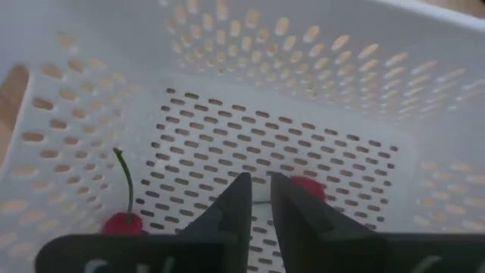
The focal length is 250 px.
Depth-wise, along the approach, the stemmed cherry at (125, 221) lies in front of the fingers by 1.6 cm.
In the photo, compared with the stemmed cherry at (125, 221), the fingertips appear higher.
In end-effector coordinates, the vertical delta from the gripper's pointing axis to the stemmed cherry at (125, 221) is 3.5 cm down.
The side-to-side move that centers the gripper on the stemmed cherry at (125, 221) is 7.5 cm to the left.
